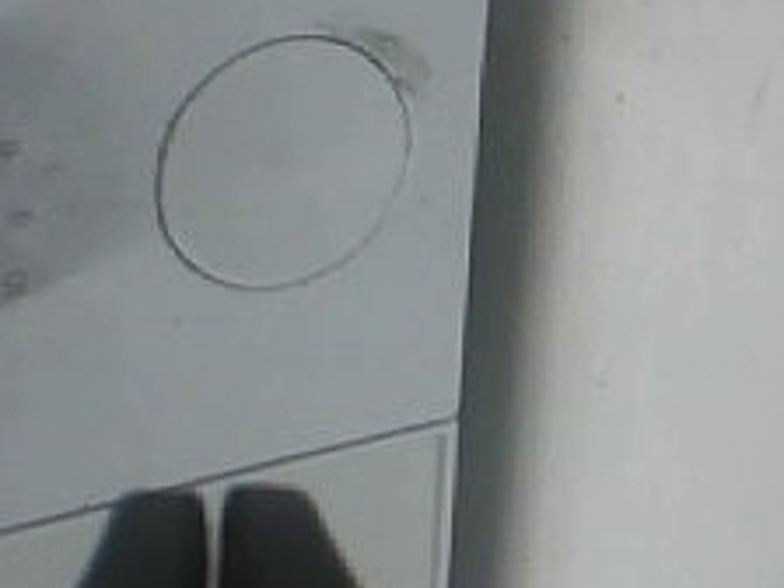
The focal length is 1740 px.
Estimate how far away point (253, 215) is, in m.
0.226
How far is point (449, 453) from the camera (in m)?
0.257
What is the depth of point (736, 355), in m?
0.215
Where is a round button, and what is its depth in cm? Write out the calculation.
Position in the image: (281, 159)
Edge pixels: (201, 270), (367, 57)
Size in pixels = sqrt((367 - 201)^2 + (270 - 57)^2) = 270 px
Real size ≈ 3.5 cm
Distance = focal length * real size / size in pixels = 1740 * 3.5 / 270 = 22.6 cm
